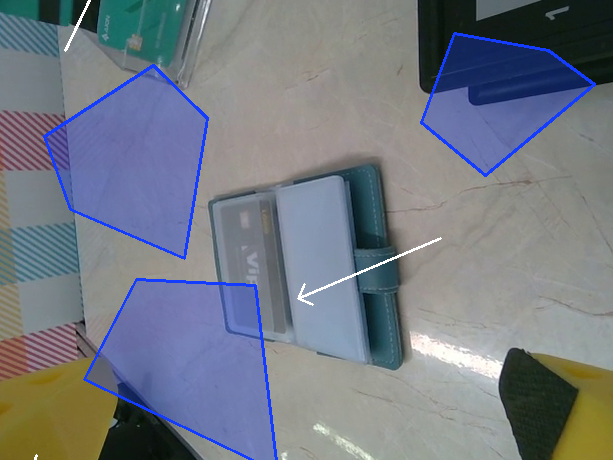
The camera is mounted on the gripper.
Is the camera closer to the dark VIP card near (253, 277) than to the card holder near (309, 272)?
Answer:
no
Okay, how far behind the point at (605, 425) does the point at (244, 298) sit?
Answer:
0.210 metres
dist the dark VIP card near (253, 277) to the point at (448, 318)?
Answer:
0.131 metres
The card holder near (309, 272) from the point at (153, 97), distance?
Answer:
0.248 metres
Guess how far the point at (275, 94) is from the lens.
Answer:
0.243 metres
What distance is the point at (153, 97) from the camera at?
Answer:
0.361 metres
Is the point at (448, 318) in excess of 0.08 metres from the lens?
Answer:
yes
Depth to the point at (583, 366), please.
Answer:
0.081 metres
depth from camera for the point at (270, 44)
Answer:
0.241 metres
